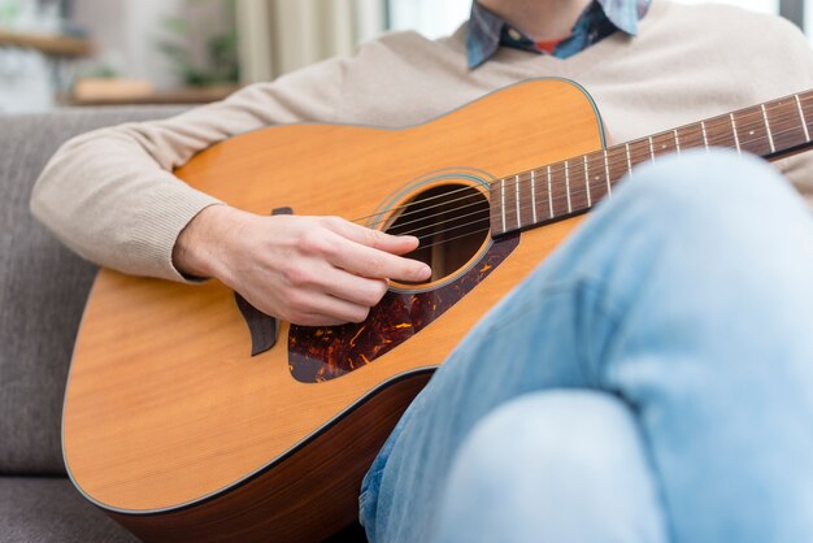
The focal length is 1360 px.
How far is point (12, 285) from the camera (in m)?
1.412
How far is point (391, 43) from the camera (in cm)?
141.4
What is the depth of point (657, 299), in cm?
72.9
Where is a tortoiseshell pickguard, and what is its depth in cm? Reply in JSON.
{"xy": [382, 324], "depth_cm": 109.9}
